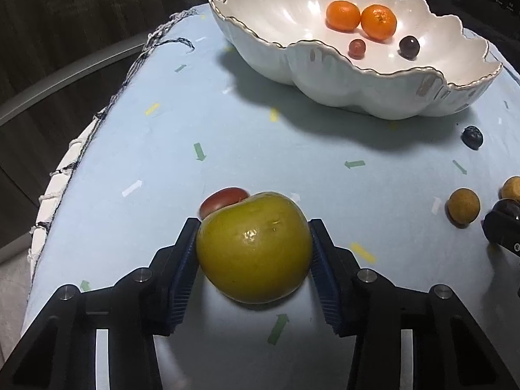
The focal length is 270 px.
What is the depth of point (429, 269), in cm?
11.4
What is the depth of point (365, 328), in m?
0.05
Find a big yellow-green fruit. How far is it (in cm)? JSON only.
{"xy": [254, 249], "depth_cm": 8.7}
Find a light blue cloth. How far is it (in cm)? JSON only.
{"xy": [170, 140], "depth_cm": 18.2}
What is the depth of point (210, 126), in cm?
19.2
